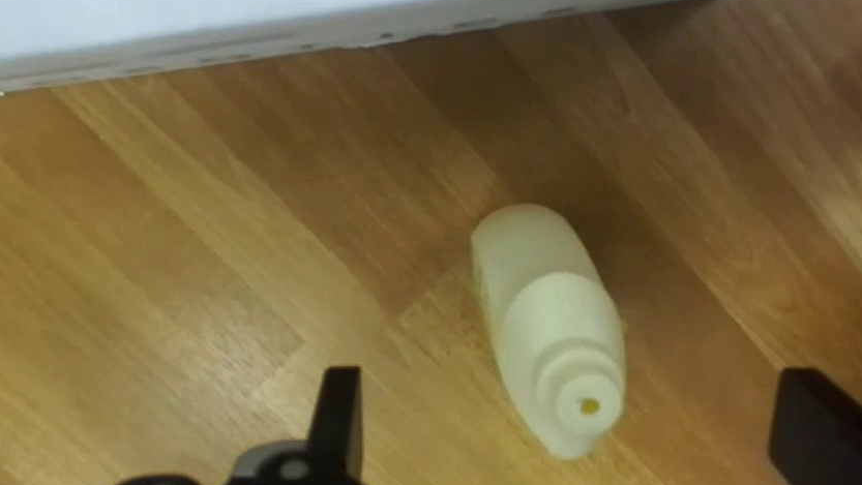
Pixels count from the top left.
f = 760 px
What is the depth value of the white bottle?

15.8 centimetres

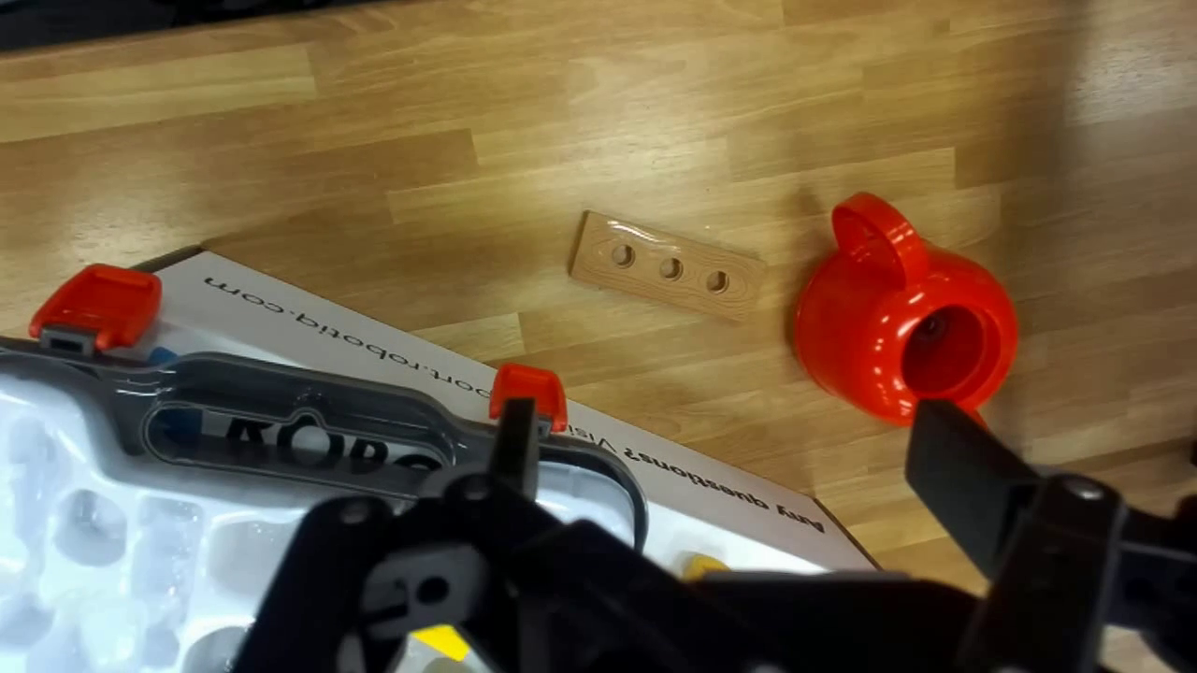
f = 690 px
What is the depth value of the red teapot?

36.6 centimetres

